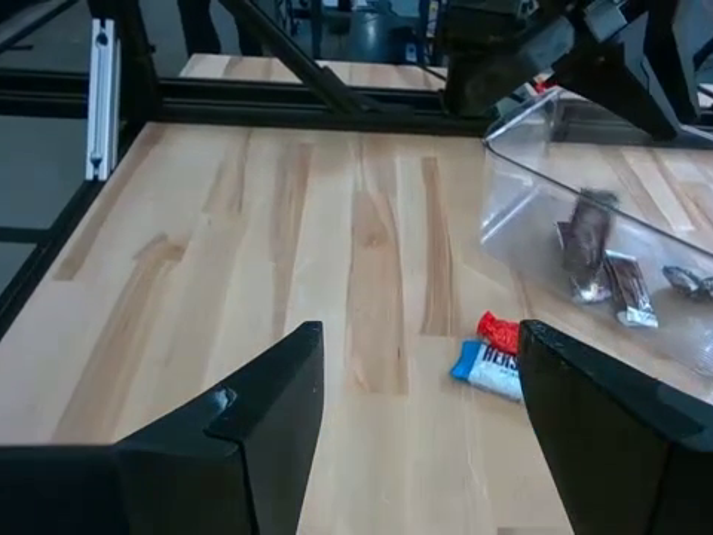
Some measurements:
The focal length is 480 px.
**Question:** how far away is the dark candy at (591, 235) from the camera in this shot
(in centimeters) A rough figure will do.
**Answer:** 34

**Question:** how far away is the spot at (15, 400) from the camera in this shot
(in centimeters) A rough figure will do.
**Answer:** 31

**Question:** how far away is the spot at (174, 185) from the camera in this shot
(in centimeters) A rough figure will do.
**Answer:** 47

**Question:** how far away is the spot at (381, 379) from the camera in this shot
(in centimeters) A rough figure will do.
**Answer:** 32

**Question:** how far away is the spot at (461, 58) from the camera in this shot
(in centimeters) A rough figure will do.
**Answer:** 49

